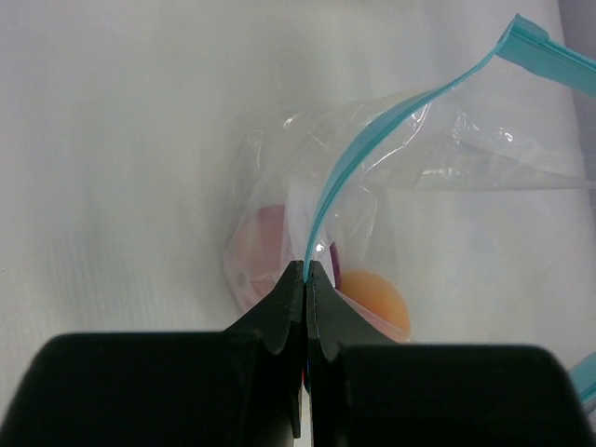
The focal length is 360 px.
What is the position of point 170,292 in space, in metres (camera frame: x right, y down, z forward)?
(-0.083, 0.043, 0.229)

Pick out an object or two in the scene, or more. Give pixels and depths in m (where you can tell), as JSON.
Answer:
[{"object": "peach-orange fruit", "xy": [372, 298]}, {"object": "pinkish fruit", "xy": [256, 242], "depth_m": 0.256}]

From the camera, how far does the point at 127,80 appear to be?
22.8cm

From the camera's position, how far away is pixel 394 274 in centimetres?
32.9

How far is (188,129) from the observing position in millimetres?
245

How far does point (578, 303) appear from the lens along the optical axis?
504mm

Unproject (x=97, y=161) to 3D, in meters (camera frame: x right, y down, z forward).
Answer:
(-0.122, -0.037, 0.215)

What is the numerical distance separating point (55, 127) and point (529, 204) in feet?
1.65

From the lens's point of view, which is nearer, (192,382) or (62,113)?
(192,382)

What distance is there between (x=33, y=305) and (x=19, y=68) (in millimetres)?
131

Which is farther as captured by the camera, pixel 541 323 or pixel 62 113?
pixel 541 323

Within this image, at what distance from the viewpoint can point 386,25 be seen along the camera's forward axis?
35.6cm

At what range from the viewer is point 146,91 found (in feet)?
0.77

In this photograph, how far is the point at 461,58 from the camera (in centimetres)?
41.5

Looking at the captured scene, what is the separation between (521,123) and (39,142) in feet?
1.71

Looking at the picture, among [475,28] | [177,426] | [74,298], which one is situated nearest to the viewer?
[177,426]

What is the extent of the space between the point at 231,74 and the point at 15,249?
17.5 cm

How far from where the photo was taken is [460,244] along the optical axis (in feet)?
1.25
